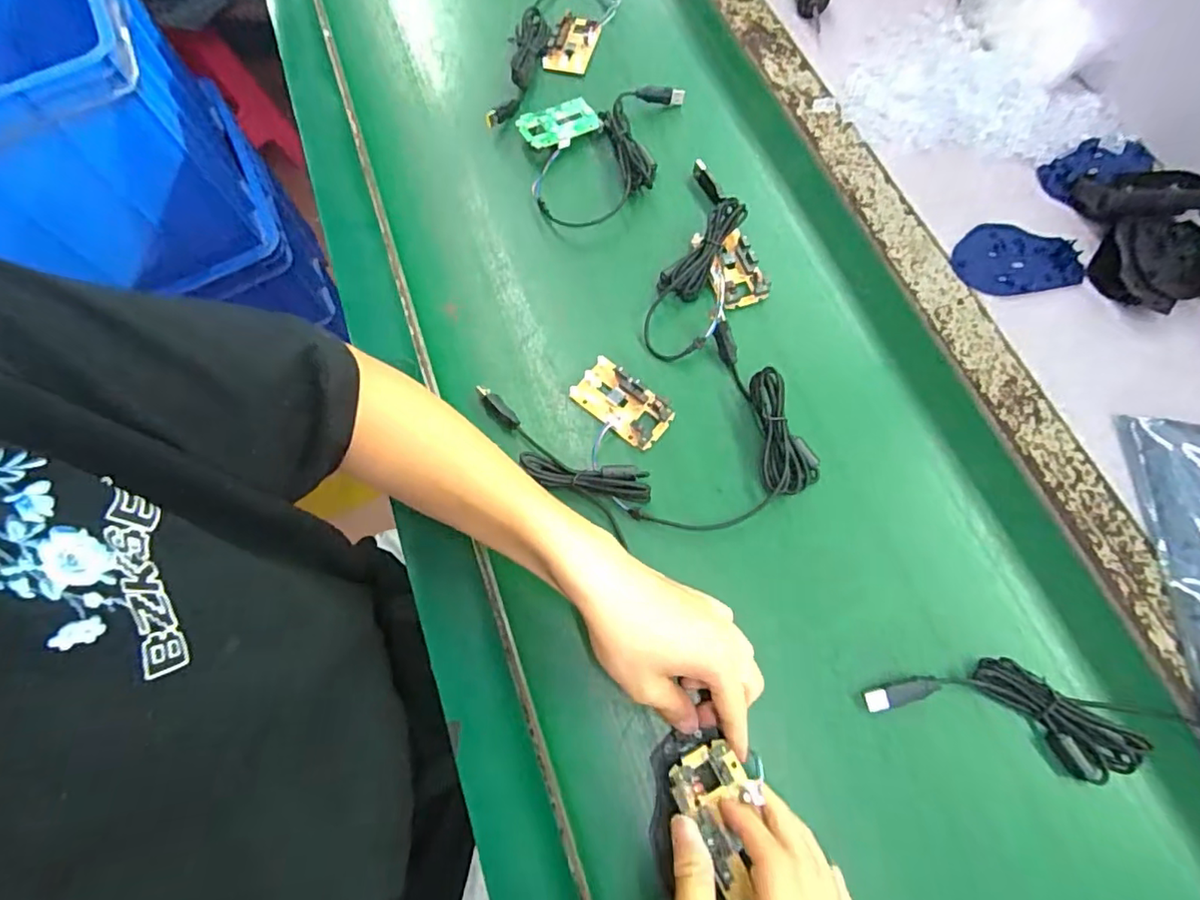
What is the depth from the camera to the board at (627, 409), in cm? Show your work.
Edges: (584, 372), (664, 434)
Actual span parallel to the image plane ≈ 8.1 cm
Span in pixels = sqrt((664 - 584)^2 + (434 - 372)^2) = 101 px
Focal length ≈ 570 px
Distance = focal length * actual span / span in pixels = 570 * 8.1 / 101 = 45.7 cm
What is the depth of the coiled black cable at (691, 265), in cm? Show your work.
Edges: (714, 182), (657, 359)
Actual span parallel to the image plane ≈ 16.2 cm
Span in pixels = sqrt((714 - 657)^2 + (359 - 182)^2) = 186 px
Distance = focal length * actual span / span in pixels = 570 * 16.2 / 186 = 49.6 cm
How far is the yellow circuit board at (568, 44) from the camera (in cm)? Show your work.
Edges: (582, 17), (560, 74)
Actual span parallel to the image plane ≈ 6.4 cm
Span in pixels = sqrt((582 - 560)^2 + (74 - 17)^2) = 61 px
Distance = focal length * actual span / span in pixels = 570 * 6.4 / 61 = 59.8 cm
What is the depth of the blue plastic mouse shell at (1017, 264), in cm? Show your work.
Edges: (949, 264), (1083, 264)
Actual span parallel to the image plane ≈ 11.8 cm
Span in pixels = 1083 - 949 = 134 px
Distance = focal length * actual span / span in pixels = 570 * 11.8 / 134 = 50.2 cm
